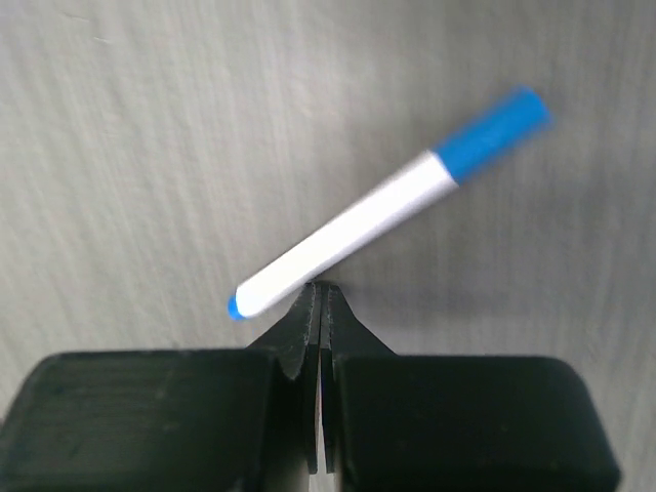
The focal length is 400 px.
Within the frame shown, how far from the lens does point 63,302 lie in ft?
0.565

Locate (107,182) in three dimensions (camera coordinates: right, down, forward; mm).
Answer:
(-81, -23, 145)

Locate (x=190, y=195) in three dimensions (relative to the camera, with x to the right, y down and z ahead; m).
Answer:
(-0.050, -0.018, 0.143)

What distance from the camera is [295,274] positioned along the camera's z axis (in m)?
0.142

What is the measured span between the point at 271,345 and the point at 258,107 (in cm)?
7.7

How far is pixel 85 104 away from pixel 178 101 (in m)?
0.034

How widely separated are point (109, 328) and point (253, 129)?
0.113 m

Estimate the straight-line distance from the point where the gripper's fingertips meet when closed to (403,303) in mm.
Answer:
30

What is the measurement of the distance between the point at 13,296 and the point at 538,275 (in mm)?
215

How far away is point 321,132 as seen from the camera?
0.127m

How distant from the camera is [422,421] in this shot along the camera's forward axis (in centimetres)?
3.1

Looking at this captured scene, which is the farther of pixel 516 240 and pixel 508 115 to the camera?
pixel 516 240

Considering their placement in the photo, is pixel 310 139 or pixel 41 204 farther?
pixel 41 204

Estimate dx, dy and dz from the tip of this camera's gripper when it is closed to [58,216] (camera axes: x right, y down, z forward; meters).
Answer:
(-0.102, -0.029, 0.005)

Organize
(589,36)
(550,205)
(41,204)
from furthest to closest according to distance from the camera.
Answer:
1. (41,204)
2. (550,205)
3. (589,36)

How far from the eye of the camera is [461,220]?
133 millimetres

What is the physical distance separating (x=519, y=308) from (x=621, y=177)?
0.053m

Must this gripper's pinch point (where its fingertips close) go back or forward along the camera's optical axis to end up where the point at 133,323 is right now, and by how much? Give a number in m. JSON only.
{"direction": "forward", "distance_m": 0.022}

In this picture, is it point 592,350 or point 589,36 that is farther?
point 592,350

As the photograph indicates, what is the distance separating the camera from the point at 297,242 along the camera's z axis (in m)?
0.145

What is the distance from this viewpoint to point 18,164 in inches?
5.78

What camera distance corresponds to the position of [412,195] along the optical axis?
4.83 inches

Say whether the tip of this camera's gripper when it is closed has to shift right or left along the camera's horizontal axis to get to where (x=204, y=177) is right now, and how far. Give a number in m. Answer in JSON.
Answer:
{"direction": "left", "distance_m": 0.041}

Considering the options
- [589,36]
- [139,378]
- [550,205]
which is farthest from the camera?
[550,205]

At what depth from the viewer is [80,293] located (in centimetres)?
16.9

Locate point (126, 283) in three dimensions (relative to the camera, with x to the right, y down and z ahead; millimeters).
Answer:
(-83, 15, 163)

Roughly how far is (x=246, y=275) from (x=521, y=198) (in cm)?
10.0
